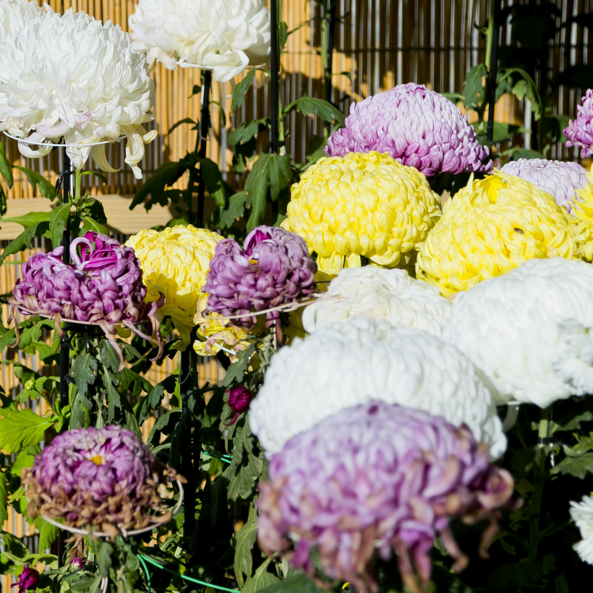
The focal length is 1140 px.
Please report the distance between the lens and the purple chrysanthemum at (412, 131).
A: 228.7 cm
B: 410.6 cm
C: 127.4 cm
C: 127.4 cm

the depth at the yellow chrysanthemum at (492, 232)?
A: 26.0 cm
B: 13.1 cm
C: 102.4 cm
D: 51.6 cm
C: 102.4 cm

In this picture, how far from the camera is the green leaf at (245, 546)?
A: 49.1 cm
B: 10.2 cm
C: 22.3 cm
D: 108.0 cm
D: 108.0 cm

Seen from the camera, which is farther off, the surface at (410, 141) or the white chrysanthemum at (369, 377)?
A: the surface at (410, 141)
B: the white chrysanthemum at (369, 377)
A: the surface at (410, 141)

